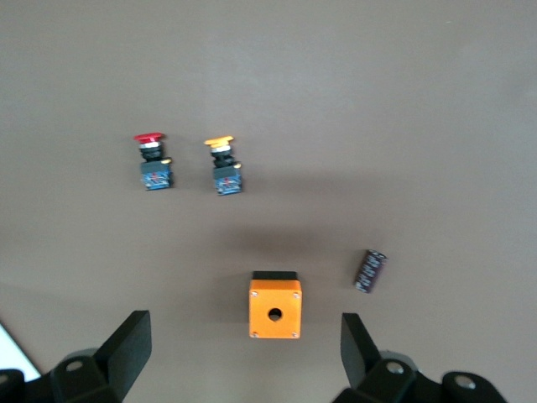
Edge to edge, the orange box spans 7.3 cm.
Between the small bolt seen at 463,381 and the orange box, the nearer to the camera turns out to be the small bolt.
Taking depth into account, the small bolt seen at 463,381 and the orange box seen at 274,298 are 37.8 cm apart.
